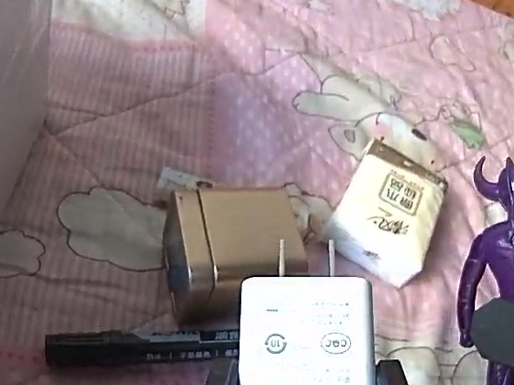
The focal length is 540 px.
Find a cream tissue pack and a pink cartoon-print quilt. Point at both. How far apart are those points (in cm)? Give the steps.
Cream tissue pack: pixel (394, 212), depth ~ 28.7 cm
Pink cartoon-print quilt: pixel (223, 69), depth ~ 33.8 cm
Gap across the image ~ 14.0 cm
Depth gap = 33.8 - 28.7 = 5.1 cm
Total distance = sqrt(gap across the image**2 + depth gap**2) = sqrt(14.0**2 + 5.1**2) = 14.9 cm
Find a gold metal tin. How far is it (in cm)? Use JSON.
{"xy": [223, 242], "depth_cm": 21.5}
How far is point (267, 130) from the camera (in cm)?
32.1
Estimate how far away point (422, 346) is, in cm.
27.4
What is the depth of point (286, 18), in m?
0.401
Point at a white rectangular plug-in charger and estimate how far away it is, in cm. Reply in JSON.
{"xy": [306, 365], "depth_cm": 11.3}
